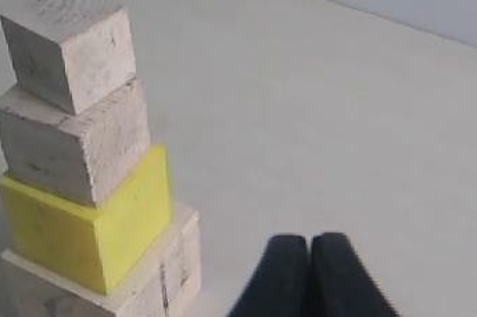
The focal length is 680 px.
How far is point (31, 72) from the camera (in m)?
0.308
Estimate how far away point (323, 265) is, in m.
0.103
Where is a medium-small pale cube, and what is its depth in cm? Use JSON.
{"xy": [70, 42], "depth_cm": 28.7}
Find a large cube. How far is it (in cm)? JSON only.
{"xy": [75, 157], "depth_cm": 31.0}
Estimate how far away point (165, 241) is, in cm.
39.2
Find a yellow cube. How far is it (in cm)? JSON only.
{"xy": [90, 245], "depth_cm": 33.8}
